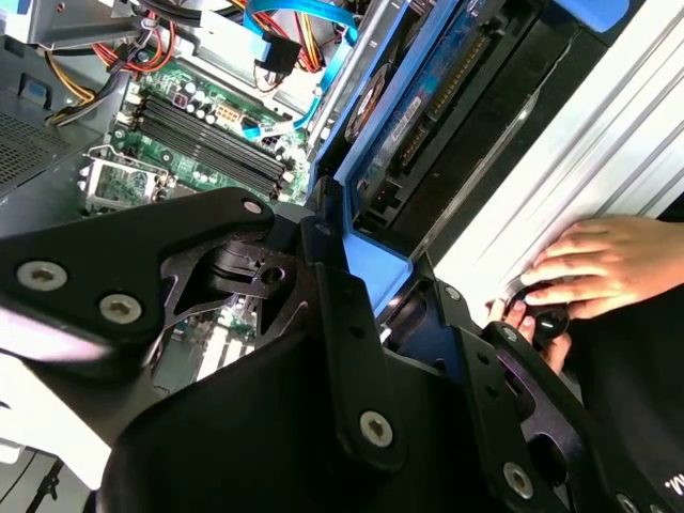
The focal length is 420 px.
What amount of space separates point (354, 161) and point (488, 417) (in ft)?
0.349

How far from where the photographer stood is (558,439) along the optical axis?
0.317 feet

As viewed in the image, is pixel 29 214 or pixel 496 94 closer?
pixel 496 94

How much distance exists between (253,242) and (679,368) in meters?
0.625

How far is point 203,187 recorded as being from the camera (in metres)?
0.403

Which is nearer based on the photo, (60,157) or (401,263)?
(401,263)

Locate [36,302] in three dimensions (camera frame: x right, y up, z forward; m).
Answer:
(-0.044, -0.007, 0.060)

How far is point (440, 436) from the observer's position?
7.8 cm

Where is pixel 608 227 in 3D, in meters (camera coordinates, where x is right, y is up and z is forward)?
(0.274, 0.028, 0.428)

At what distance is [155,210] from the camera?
9.0 cm

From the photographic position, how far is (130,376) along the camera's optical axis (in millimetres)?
68

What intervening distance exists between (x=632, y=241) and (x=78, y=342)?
48.7cm

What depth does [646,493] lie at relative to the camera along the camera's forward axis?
0.084 m

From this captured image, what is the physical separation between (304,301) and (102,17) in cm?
27.6

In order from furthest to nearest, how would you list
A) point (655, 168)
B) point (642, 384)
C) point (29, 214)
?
point (642, 384) → point (655, 168) → point (29, 214)

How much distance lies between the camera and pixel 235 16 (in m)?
0.293

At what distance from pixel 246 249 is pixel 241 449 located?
0.053m

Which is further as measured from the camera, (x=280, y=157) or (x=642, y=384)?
(x=642, y=384)

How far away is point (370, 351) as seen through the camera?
80 millimetres

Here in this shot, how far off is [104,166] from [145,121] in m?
0.058

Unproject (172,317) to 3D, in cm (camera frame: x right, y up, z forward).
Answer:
(-3.8, -1.4, 9.4)

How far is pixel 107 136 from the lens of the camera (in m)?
0.385

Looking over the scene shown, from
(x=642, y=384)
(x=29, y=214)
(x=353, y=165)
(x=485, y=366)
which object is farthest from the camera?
(x=642, y=384)
